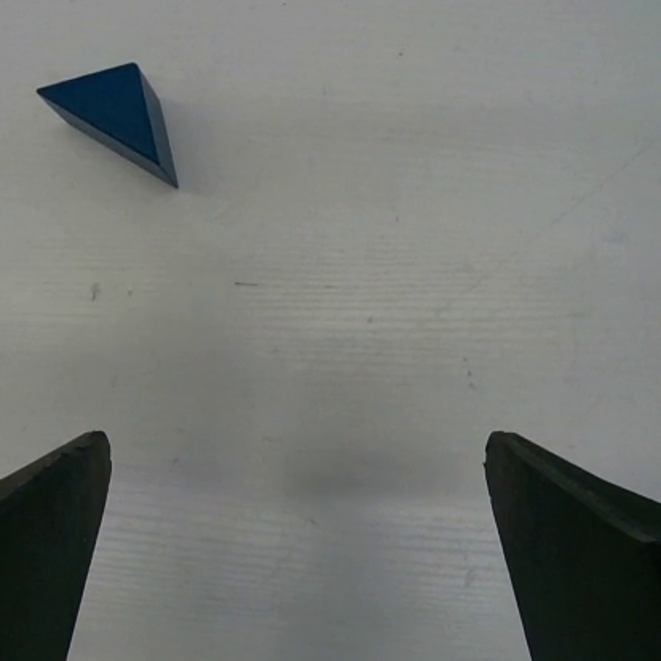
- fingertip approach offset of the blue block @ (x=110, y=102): 13.8 centimeters
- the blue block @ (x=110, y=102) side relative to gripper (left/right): Left
